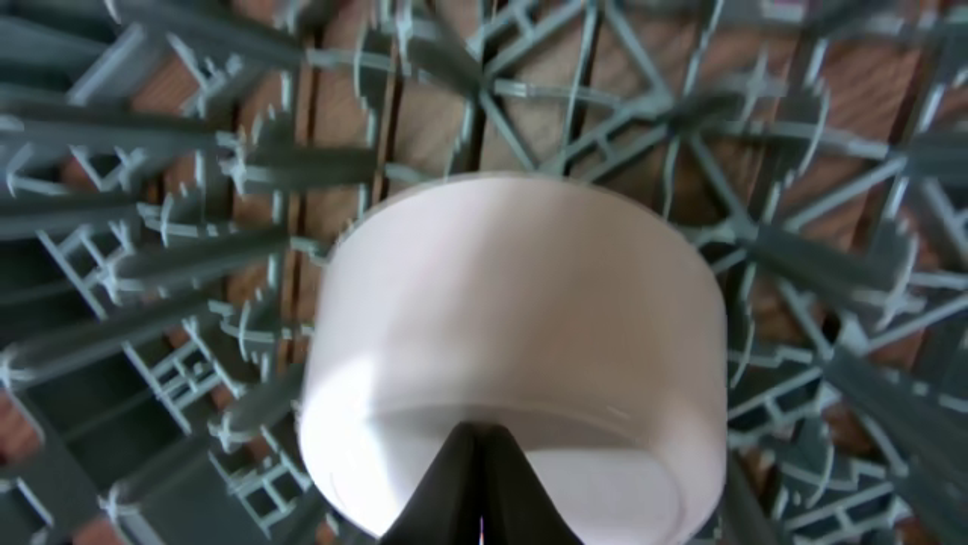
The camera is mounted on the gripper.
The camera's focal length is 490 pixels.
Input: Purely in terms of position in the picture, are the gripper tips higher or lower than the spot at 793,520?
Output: Higher.
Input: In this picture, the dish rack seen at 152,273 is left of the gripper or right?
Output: Left.
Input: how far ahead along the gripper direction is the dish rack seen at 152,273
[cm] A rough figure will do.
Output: Around 5cm.
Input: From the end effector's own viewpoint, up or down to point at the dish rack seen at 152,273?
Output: Up.
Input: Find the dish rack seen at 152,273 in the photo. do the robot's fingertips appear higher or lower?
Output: Lower.
